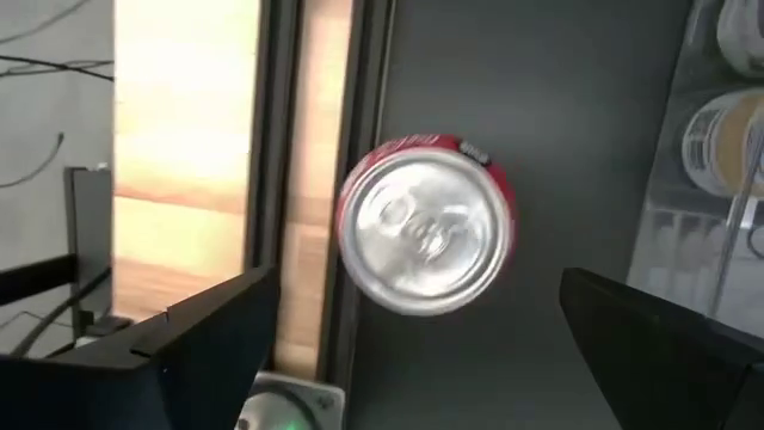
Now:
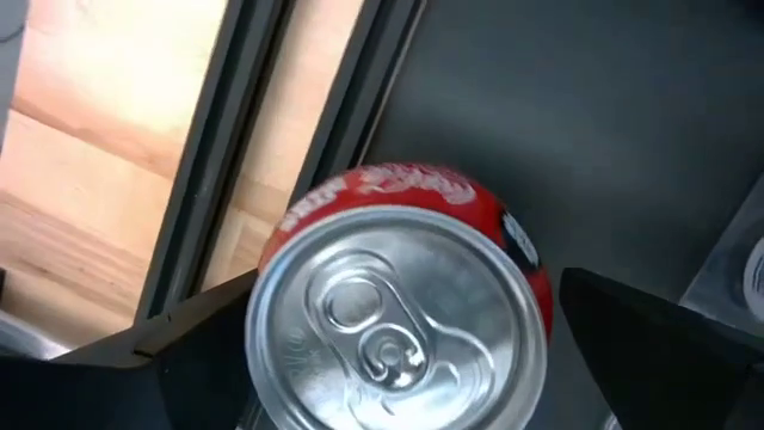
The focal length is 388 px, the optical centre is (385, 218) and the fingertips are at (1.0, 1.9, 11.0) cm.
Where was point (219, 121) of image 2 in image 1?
[268, 158]
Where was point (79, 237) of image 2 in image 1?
[180, 277]
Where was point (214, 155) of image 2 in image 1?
[270, 184]
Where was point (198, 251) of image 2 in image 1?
[273, 261]
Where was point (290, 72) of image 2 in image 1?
[308, 108]
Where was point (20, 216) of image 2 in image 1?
[135, 274]
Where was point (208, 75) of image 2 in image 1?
[253, 130]
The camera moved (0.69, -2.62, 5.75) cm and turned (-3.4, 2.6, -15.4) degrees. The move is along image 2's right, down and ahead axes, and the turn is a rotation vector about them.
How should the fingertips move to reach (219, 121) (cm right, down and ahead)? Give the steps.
In image 1: (268, 158)
Lens distortion: small
With the camera's turn undone = (268, 158) rotated by (3.4, -2.6, 15.4) degrees = (271, 101)
Disparity in x = 271 - 219 = 52 px
Pixels from centre = 271 - 385 = -114 px
Depth = (focal length · move right - pixels from centre · move ahead) / disparity = (388 · 0.69 - (-114) · 5.75) / 52 = (267.72 - (-655.5)) / 52 = 923.22 / 52 = 17.8 cm
Right of the camera = (x - centre x) · depth / focal length = (219 - 385) · 17.8 / 388 = -7.6 cm
Down from the camera = (y - centre y) · depth / focal length = (121 - 218) · 17.8 / 388 = -4.5 cm
From the fingertips = (right, down, depth) - fingertips = (-7.6, -4.5, 17.8) - (1.0, 1.9, 11.0) = (-8.6, -6.4, 6.8) cm
Between the fingers? no
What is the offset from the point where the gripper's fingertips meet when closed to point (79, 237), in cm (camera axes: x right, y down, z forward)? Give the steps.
In image 1: (180, 277)
Lens distortion: small
With the camera's turn undone = (180, 277) rotated by (3.4, -2.6, 15.4) degrees = (152, 195)
Disparity in x = 152 - 79 = 73 px
Pixels from centre = 152 - 385 = -233 px
Depth = (focal length · move right - pixels from centre · move ahead) / disparity = (388 · 0.69 - (-233) · 5.75) / 73 = (267.72 - (-1339.75)) / 73 = 1607.47 / 73 = 22.0 cm
Right of the camera ≈ -17.6 cm
Down from the camera ≈ 1.1 cm
From the fingertips = (right, down, depth) - fingertips = (-17.6, 1.1, 22.0) - (1.0, 1.9, 11.0) = (-18.6, -0.8, 11.0) cm
Between the fingers? no
